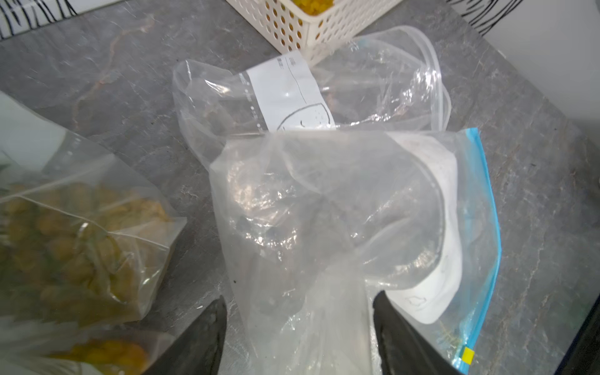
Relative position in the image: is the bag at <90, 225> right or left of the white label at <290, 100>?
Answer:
left
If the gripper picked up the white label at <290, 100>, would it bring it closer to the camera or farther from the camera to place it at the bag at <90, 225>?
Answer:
closer
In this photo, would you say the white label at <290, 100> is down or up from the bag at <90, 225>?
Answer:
up
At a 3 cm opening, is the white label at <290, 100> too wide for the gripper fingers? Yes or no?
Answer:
Yes.
